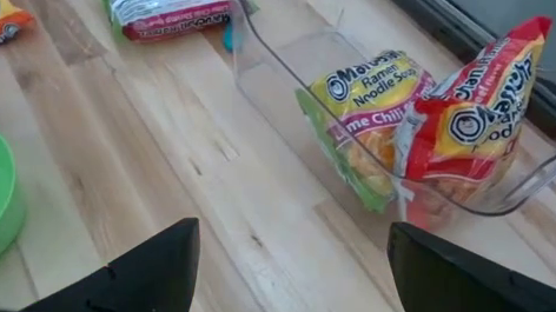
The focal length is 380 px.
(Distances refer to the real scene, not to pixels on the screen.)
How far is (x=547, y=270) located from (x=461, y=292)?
0.981ft

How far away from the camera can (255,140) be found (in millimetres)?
334

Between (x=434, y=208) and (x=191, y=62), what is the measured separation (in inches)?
9.96

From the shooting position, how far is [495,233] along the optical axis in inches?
12.52

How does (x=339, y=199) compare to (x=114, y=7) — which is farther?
(x=114, y=7)

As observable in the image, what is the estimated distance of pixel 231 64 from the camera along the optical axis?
1.241 ft

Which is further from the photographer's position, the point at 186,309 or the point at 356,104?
the point at 356,104

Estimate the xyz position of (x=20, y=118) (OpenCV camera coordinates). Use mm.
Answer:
(-217, -32, 313)

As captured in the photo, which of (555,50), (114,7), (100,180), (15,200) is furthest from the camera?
(555,50)

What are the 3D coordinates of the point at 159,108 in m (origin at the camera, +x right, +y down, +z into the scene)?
(-0.105, -0.042, 0.338)

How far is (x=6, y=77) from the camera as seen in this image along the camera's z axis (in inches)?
13.12

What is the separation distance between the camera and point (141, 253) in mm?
78

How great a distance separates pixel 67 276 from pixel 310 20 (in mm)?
341

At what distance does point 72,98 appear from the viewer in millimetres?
331

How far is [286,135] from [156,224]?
0.134 metres

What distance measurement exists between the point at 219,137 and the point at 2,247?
0.177 meters

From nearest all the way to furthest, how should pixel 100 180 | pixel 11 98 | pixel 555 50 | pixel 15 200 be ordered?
pixel 15 200 < pixel 100 180 < pixel 11 98 < pixel 555 50

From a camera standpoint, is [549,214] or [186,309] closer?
[186,309]

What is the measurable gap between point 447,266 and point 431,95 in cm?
18.5

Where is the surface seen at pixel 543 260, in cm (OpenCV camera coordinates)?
(21.2, 8.4, 31.1)

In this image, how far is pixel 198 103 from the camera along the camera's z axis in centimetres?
34.7

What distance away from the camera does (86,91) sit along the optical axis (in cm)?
33.7

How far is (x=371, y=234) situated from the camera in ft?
0.989
